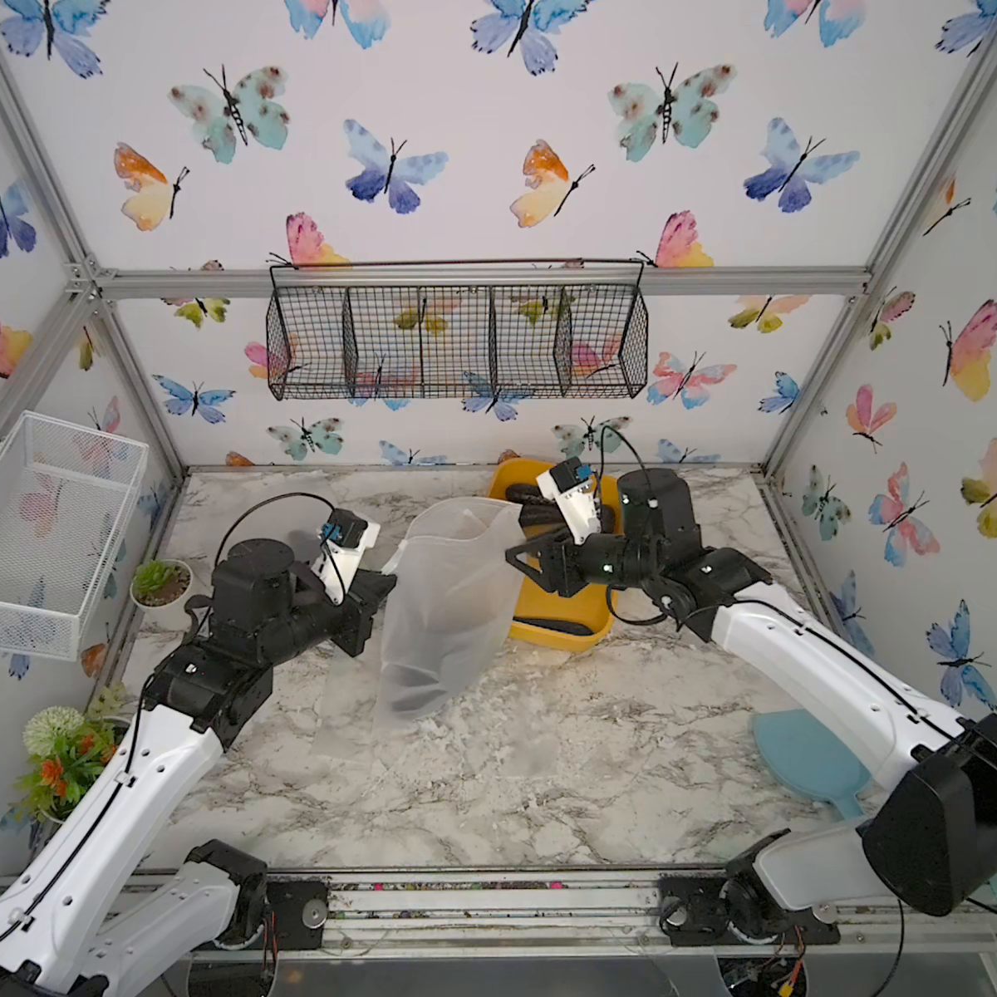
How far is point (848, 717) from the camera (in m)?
0.474
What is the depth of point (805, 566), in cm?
113.6
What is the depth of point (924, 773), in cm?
41.5
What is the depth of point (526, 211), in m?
0.898
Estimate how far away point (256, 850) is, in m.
0.811
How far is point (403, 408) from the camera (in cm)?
116.8
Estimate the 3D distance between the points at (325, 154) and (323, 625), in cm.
63.6
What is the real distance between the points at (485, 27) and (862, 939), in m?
1.159
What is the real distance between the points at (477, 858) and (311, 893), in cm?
20.8
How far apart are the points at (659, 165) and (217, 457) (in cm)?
91.5
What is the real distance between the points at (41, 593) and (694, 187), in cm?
107.9
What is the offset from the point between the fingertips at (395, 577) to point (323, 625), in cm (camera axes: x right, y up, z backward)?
-6.3, -3.9, 10.1
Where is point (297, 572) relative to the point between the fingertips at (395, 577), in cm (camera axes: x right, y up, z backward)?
-7.5, 1.7, 16.2
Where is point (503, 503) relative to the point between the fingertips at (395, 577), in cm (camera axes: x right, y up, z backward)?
13.4, 8.9, -8.5
